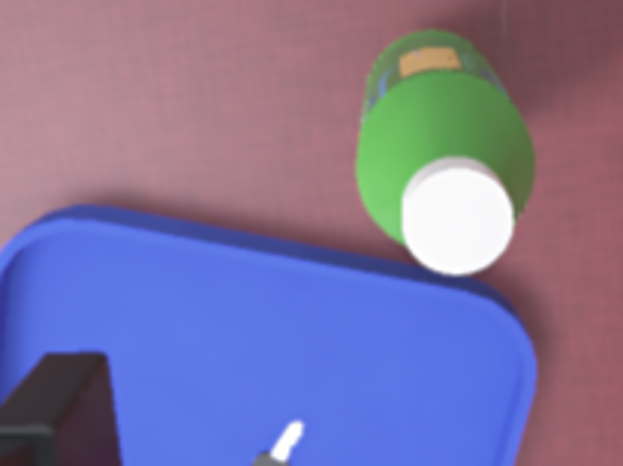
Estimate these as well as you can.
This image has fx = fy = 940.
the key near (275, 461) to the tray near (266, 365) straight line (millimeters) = 53
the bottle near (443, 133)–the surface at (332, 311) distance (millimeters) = 194
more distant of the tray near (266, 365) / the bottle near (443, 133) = tray
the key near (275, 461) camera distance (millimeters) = 483
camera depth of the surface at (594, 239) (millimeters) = 436
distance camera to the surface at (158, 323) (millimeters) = 465
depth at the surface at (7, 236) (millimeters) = 459
